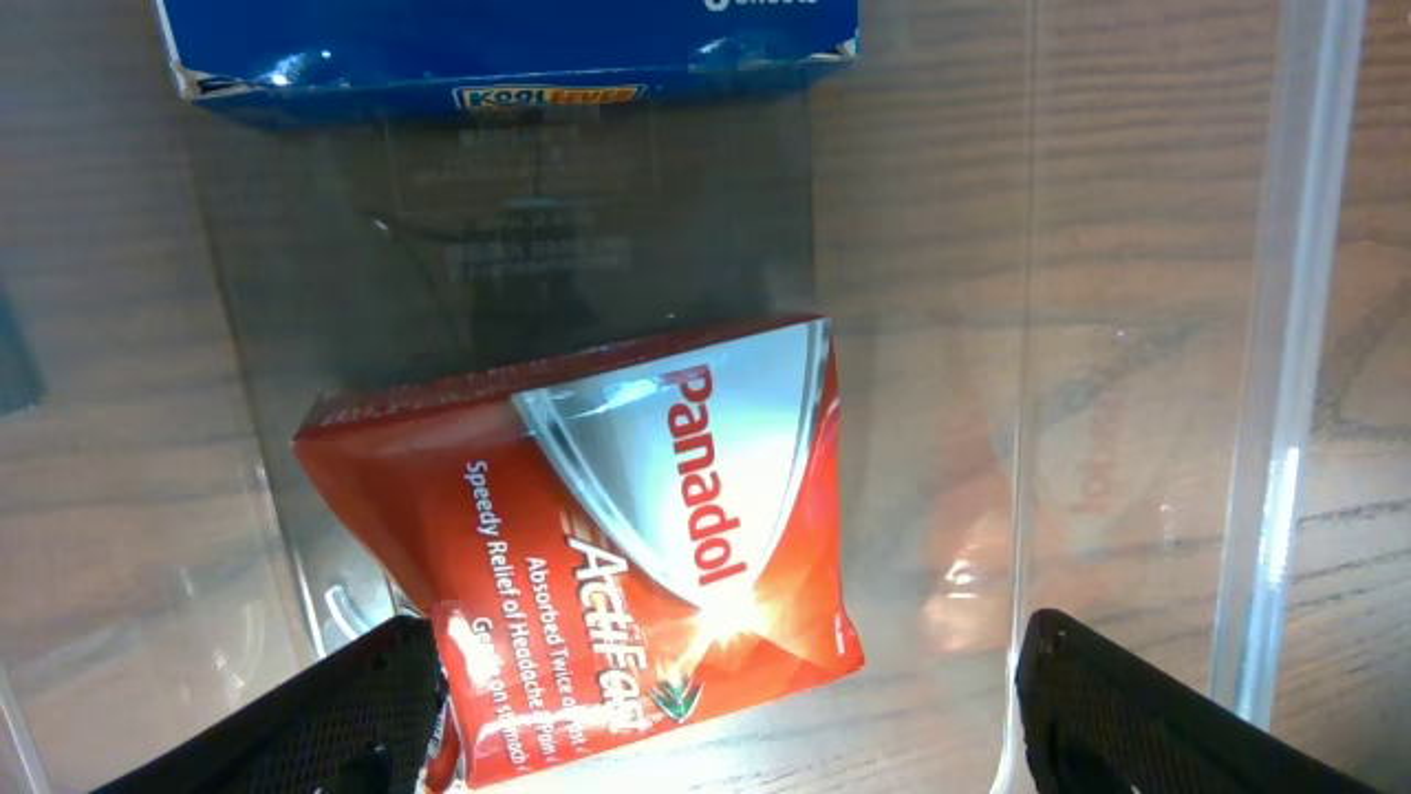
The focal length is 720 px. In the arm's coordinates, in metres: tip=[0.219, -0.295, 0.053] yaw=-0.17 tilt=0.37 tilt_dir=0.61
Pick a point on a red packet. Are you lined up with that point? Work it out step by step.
Red packet: pixel (585, 495)
Where the gripper would land: (665, 576)
Offset right in the image ~ -0.013 m
Offset up in the image ~ 0.015 m
Image right, in the arm's axes = (cos(yaw), sin(yaw)) = (cos(-0.17), sin(-0.17)) = (0.986, -0.169)
Image up, in the arm's axes = (-sin(yaw), cos(yaw)) = (0.169, 0.986)
Move = offset right * image right + offset up * image up = -0.013 * (0.986, -0.169) + 0.015 * (0.169, 0.986) = (-0.010, 0.017) m
New position = tip + move = (0.219, -0.295) + (-0.010, 0.017) = (0.209, -0.278) m
Length of the move = sqrt((-0.010)**2 + 0.017**2) = 0.01972 m
Lined up (within 0.02 m)? 0.01972 < 0.02, so yes
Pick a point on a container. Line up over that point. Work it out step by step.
Container: pixel (1041, 197)
Where the gripper would land: (665, 576)
Offset right in the image ~ 0.097 m
Offset up in the image ~ 0.065 m
Image right, in the arm's axes = (cos(yaw), sin(yaw)) = (cos(-0.17), sin(-0.17)) = (0.986, -0.169)
Image up, in the arm's axes = (-sin(yaw), cos(yaw)) = (0.169, 0.986)
Move = offset right * image right + offset up * image up = 0.097 * (0.986, -0.169) + 0.065 * (0.169, 0.986) = (0.107, 0.048) m
New position = tip + move = (0.219, -0.295) + (0.107, 0.048) = (0.326, -0.247) m
Length of the move = sqrt(0.107**2 + 0.048**2) = 0.117 m
Already lined up (within 0.02 m)? 0.117 >= 0.02, so no
